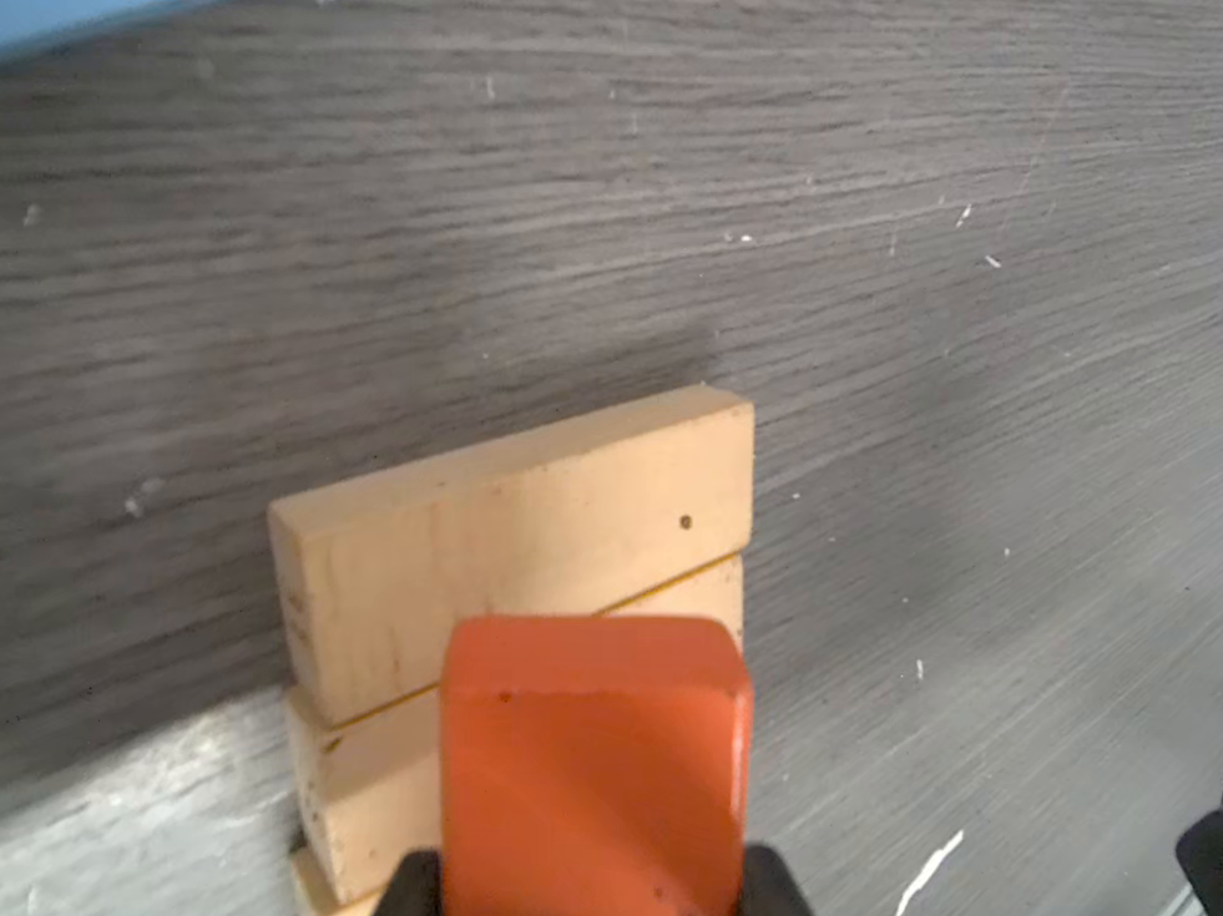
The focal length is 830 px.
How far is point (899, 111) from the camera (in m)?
0.163
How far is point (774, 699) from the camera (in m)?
0.181
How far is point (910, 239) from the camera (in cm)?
17.4
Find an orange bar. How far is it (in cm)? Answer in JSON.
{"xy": [596, 714], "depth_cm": 7.5}
